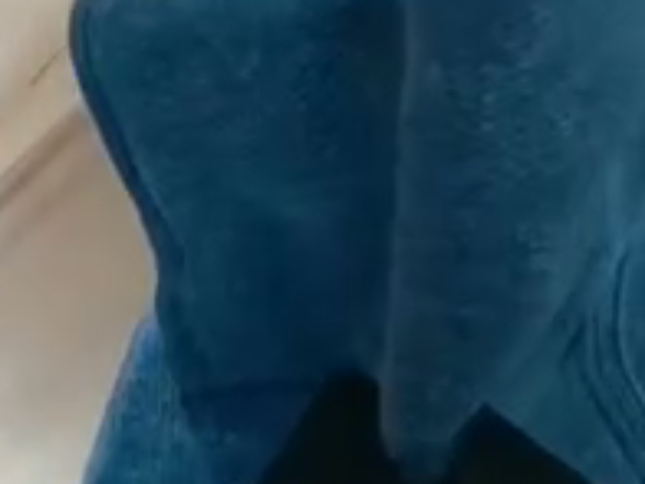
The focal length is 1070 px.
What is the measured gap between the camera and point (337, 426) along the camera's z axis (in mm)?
90

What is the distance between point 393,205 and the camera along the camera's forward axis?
0.10 metres

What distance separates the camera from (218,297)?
108mm

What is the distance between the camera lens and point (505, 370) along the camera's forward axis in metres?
0.10

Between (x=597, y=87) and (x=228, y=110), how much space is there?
0.04 m

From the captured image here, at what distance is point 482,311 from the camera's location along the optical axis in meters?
0.10

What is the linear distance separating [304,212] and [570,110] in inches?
1.08

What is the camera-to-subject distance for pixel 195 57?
0.11 meters

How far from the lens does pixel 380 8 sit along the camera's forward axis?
0.339 ft

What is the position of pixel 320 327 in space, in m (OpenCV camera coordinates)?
(0.000, 0.009, 0.108)

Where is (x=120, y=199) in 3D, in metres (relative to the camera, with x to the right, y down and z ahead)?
(-0.043, -0.009, 0.226)

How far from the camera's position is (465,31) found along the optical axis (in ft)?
0.32

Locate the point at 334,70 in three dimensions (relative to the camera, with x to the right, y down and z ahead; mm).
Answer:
(1, -17, 105)

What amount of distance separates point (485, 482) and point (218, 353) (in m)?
0.04

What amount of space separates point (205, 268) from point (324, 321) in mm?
13

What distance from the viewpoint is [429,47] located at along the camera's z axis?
9.8cm
